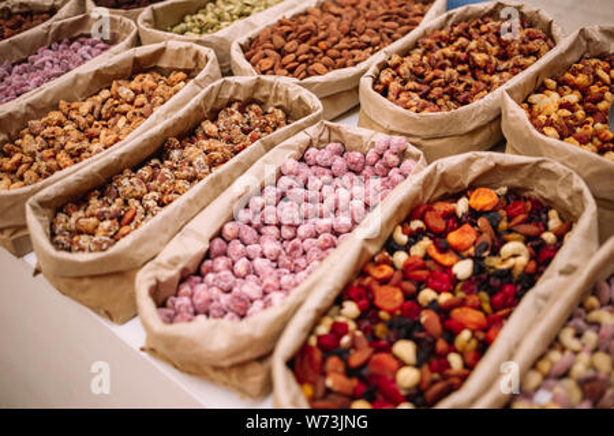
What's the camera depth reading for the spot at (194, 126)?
67.5 centimetres.
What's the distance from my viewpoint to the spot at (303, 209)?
56.7 centimetres.
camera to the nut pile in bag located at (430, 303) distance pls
47.7 centimetres.
